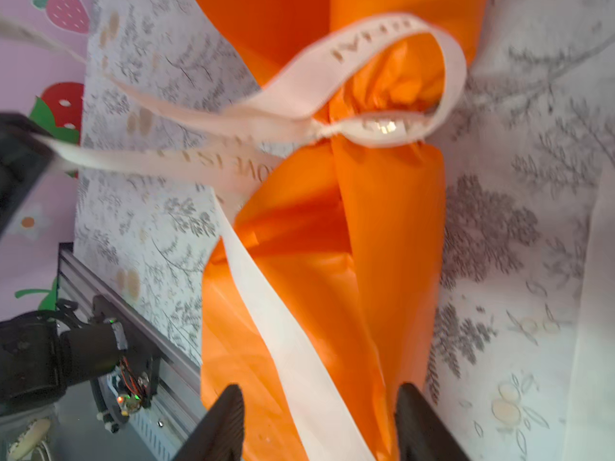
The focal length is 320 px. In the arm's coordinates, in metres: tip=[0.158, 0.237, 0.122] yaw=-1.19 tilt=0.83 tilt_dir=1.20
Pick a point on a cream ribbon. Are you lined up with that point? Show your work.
Cream ribbon: pixel (273, 115)
Spot straight below the gripper: (376, 365)
Gap right in the picture ≈ -0.047 m
Gap up in the picture ≈ 0.100 m
Picture right, in the arm's axes = (cos(yaw), sin(yaw)) = (cos(-1.19), sin(-1.19)) = (0.372, -0.928)
Picture up, in the arm's axes = (-sin(yaw), cos(yaw)) = (0.928, 0.372)
Move = gap right × picture right + gap up × picture up = -0.047 × (0.372, -0.928) + 0.100 × (0.928, 0.372) = (0.075, 0.081) m
Goal = tip + move = (0.158, 0.237) + (0.075, 0.081) = (0.233, 0.318) m
Distance to move = √(0.075² + 0.081²) = 0.110 m
Lined up (within 0.02 m)? 0.110 ≥ 0.02, so no
